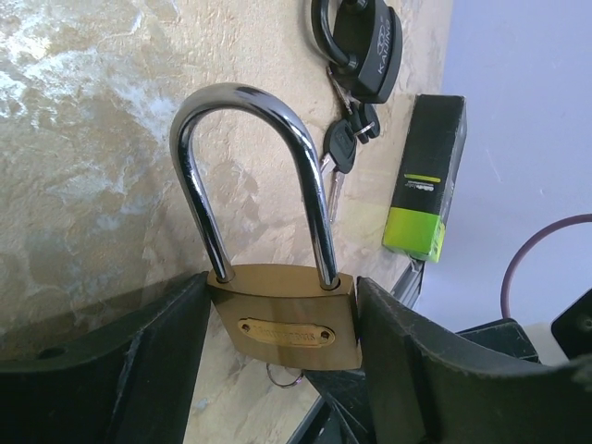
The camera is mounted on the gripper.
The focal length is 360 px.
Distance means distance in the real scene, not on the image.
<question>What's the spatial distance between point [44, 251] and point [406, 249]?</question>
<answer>35 cm.</answer>
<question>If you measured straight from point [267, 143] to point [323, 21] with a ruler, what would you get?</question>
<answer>7 cm.</answer>
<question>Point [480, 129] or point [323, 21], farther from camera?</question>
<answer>Point [480, 129].</answer>
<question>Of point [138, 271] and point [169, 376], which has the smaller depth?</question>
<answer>Point [169, 376].</answer>
